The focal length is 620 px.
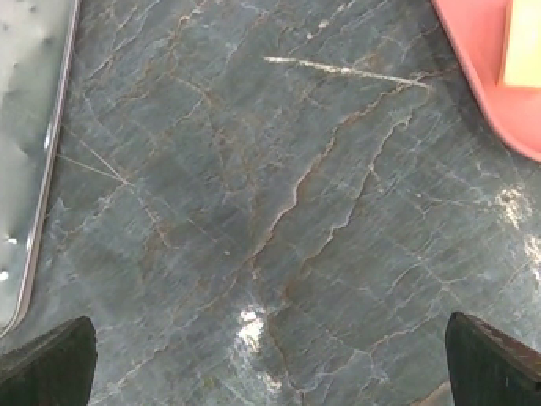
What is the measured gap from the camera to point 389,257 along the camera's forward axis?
246 millimetres

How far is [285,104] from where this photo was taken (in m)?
0.252

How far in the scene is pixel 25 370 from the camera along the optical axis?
0.107 meters

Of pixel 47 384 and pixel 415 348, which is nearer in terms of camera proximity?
pixel 47 384

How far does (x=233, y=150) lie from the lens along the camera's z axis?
0.829 feet

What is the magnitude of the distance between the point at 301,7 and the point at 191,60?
4.9 cm

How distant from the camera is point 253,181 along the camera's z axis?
251mm

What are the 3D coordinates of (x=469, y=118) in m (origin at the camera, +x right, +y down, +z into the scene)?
(0.079, -0.033, 0.246)

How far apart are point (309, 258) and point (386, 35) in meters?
0.094

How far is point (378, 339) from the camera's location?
24.4 centimetres

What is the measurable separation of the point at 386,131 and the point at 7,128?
6.11 inches

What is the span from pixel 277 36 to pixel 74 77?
8.5 cm

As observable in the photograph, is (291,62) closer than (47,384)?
No

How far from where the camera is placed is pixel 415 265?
245mm

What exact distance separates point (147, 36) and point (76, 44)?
0.030m

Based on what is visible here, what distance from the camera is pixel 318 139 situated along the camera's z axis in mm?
250

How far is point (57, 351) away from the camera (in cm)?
12.3

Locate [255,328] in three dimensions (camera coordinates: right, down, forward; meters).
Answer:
(-0.006, 0.051, 0.248)

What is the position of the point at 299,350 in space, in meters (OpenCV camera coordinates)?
(0.012, 0.060, 0.246)

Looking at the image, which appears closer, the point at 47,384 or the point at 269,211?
the point at 47,384

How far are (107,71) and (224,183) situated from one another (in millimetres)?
67
